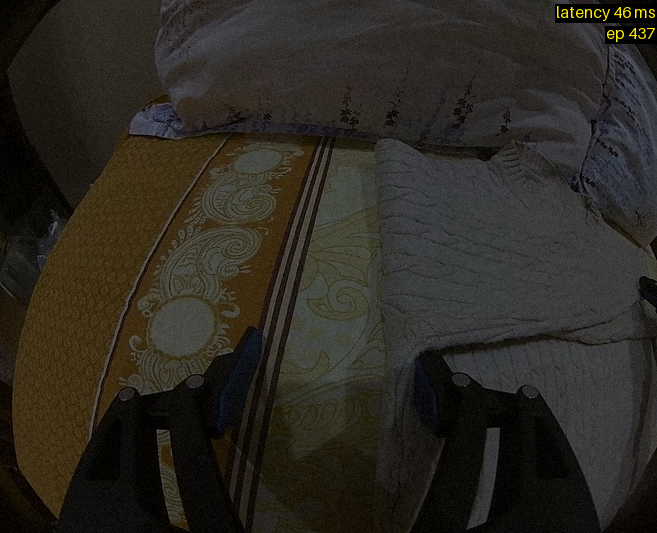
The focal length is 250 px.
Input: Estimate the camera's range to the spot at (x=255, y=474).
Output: 3.3 inches
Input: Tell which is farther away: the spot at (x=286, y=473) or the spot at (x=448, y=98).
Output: The spot at (x=448, y=98)
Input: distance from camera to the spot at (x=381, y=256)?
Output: 5.7 inches
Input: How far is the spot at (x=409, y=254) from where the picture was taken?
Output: 5.0 inches
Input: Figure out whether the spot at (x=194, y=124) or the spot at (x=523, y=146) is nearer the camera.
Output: The spot at (x=523, y=146)
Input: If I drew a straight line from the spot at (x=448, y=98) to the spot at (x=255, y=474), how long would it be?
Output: 10.6 inches
